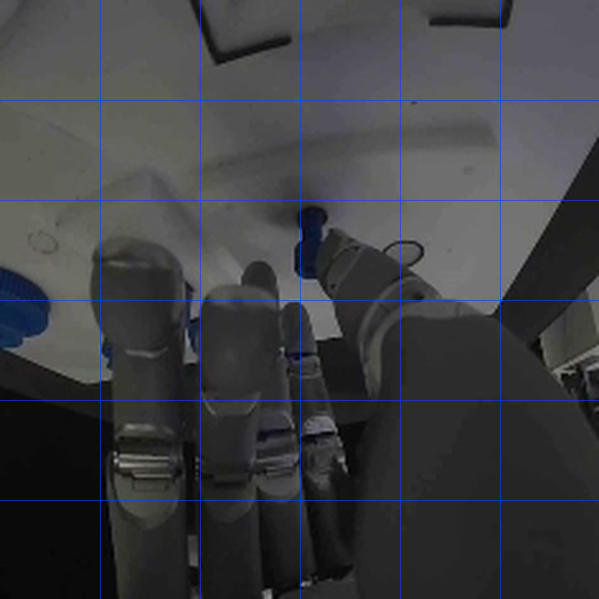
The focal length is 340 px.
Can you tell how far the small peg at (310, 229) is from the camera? About 13.2 cm
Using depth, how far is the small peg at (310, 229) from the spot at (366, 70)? About 5.2 cm
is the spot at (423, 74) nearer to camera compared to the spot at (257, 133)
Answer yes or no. Yes
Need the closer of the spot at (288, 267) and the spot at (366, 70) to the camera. The spot at (366, 70)
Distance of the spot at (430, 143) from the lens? About 11.0 cm
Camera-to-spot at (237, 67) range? About 9.4 cm
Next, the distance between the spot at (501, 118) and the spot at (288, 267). About 10.8 cm
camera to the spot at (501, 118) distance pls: About 10.1 cm
